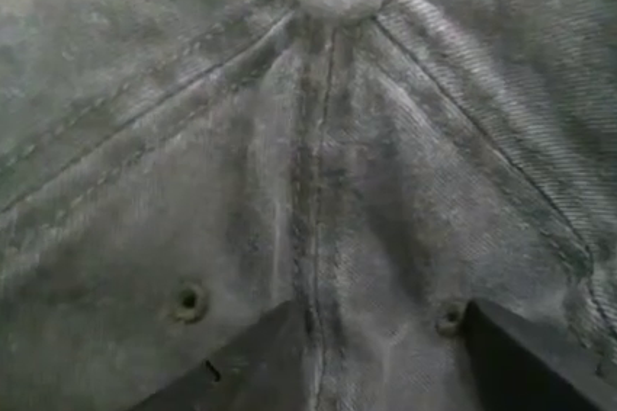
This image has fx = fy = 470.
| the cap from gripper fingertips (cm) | 6.2 |
